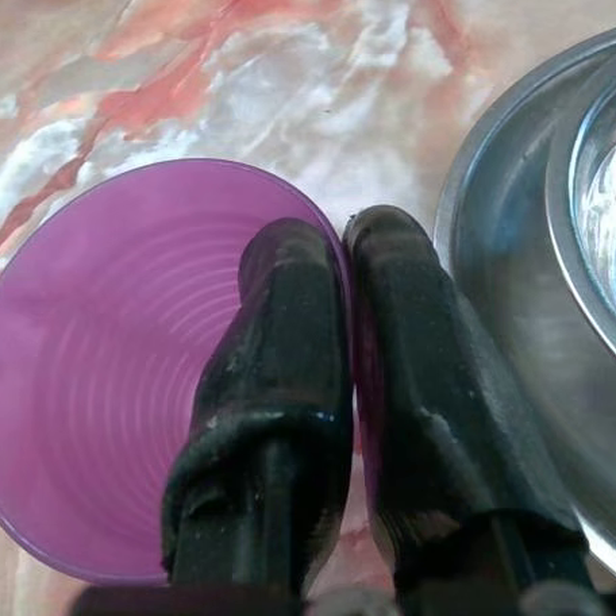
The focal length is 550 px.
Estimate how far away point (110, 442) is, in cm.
12.0
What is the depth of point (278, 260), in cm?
7.4
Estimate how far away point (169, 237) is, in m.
0.126
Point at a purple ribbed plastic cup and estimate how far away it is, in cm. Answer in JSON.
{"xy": [103, 361], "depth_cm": 12.6}
